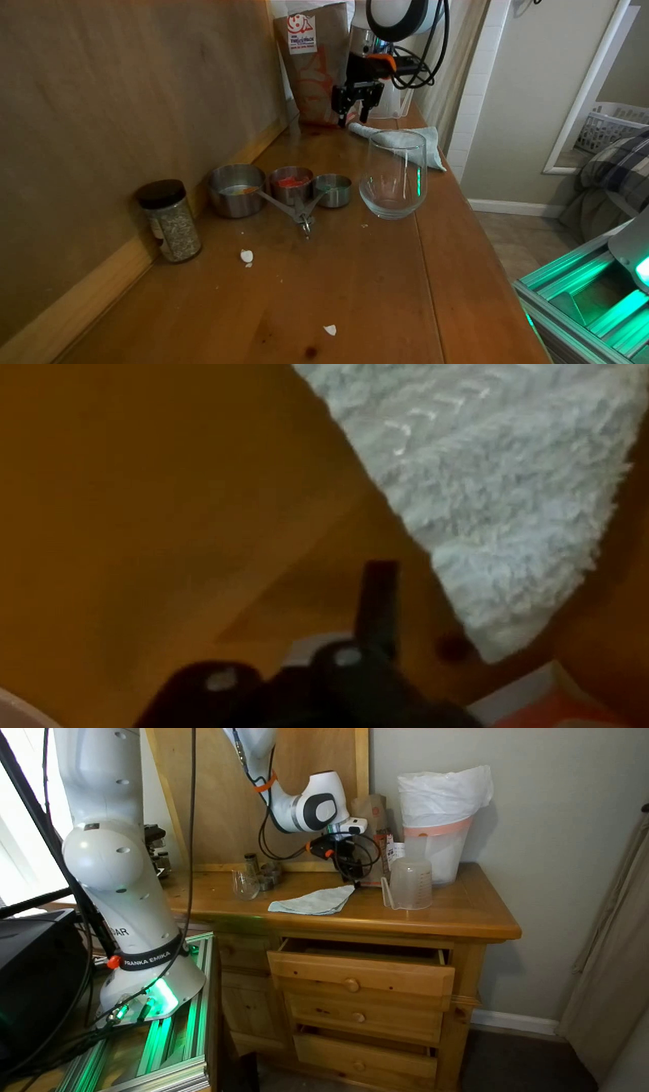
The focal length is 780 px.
What's the length of the vector from the point at (x=142, y=702) to the point at (x=339, y=440)? Answer in cm. Digits only.
Answer:
9.8
distance camera the point at (x=382, y=678)
Answer in cm. Digits only.
Answer:
11.4
What is the direct line distance between the point at (x=615, y=445) and the point at (x=382, y=678)? Answer in cm. Digits only.
Answer:
6.2
Which one's further back, the point at (x=557, y=457) or the point at (x=142, y=702)?
Answer:
point at (x=142, y=702)
Between the point at (x=276, y=403) and the point at (x=435, y=683), which is nearer the lens?
Answer:
point at (x=276, y=403)
Give the depth of the point at (x=615, y=445) relative to the camera. Answer in cm. Digits only.
Answer:
13.6
Guess how far the point at (x=339, y=440) is from the lens. Answer in cm. Digits only.
Answer:
16.6
